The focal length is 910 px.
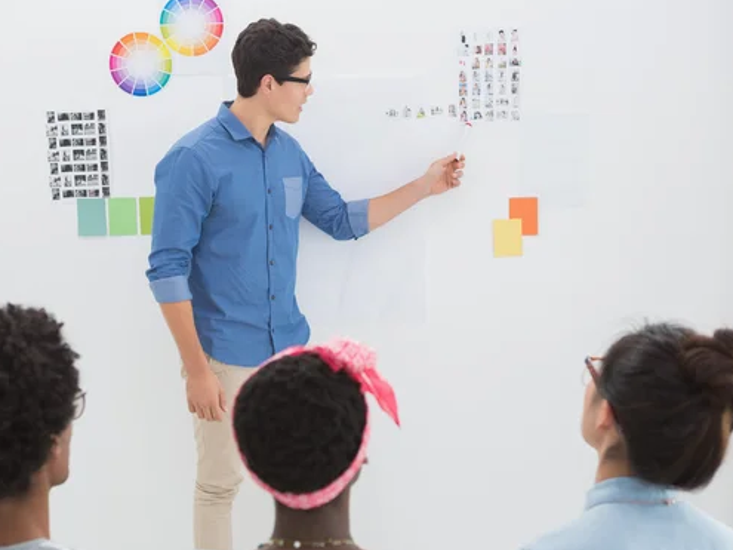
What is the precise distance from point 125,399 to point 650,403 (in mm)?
1771

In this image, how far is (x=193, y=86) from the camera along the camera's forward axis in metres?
2.56

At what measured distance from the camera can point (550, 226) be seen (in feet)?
8.67

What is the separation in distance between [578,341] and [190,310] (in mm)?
1151

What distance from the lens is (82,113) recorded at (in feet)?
8.41

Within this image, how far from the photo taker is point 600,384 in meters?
1.41

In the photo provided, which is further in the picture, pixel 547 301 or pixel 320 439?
pixel 547 301

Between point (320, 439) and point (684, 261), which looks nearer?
point (320, 439)

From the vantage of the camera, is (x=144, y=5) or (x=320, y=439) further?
(x=144, y=5)

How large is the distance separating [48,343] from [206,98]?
1436 mm

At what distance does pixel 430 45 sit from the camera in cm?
256

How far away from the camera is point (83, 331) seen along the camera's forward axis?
8.66 ft

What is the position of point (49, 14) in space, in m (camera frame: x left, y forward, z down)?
(0.89, 2.54, -0.74)

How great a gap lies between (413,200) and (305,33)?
55cm

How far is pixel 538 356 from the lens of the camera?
2683 mm

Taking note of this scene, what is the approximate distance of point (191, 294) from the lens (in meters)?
2.39

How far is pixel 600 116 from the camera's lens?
262cm

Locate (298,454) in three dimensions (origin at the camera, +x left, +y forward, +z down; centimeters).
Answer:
(9, 121, 24)

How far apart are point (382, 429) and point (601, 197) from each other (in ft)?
3.06

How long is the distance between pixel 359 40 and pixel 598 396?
1460mm

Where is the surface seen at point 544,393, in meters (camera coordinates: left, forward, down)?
(-0.53, 2.70, 0.35)
